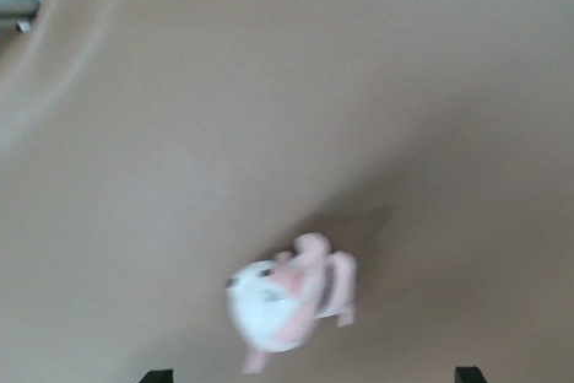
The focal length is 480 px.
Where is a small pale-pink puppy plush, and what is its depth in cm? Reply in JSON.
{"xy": [279, 297], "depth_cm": 54.5}
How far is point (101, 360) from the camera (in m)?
0.857
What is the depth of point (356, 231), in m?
0.662
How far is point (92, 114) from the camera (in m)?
0.665
